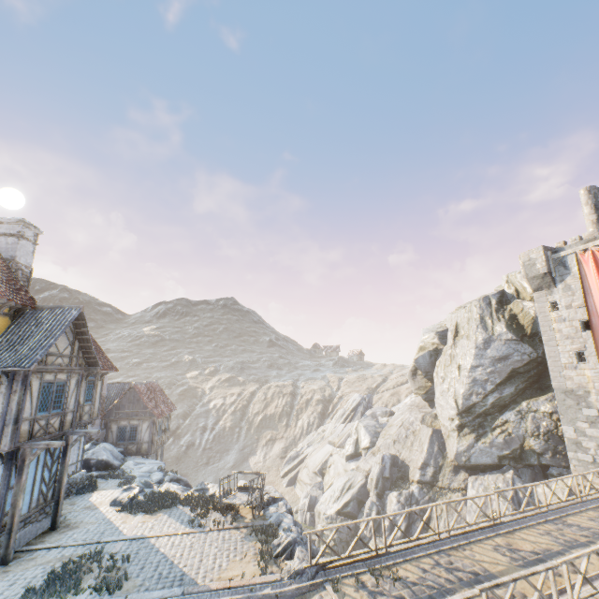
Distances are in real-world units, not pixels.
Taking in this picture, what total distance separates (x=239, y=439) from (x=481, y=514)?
128 ft

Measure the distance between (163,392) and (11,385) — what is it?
23.0 metres

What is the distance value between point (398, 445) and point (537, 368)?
16.1 m

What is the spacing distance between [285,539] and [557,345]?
20.2 m

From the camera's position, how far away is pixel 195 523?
13773 millimetres

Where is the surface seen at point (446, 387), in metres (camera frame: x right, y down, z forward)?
(13.80, 8.19, 28.05)

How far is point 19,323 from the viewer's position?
13.6 m

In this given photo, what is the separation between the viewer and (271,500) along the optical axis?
15.3 m

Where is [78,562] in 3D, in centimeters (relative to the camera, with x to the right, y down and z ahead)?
(-805, 959, 1090)

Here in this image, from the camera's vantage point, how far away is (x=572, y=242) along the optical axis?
19.2m

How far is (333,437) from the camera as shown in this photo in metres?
43.0

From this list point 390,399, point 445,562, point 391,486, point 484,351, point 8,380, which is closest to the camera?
point 445,562

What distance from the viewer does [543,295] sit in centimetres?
2059

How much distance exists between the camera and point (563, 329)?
19359 mm

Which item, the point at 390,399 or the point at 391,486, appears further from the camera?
the point at 390,399

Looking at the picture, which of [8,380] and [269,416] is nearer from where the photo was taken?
[8,380]

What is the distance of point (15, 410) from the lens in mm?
11656

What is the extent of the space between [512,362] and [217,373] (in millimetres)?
70142

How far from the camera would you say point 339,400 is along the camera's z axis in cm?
6016

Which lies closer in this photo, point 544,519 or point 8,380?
point 8,380

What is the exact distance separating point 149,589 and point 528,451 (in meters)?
24.7

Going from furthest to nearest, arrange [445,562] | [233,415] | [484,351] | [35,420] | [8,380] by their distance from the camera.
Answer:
[233,415] → [484,351] → [35,420] → [8,380] → [445,562]

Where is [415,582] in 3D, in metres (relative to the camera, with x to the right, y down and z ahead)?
(3.67, 8.99, 9.51)
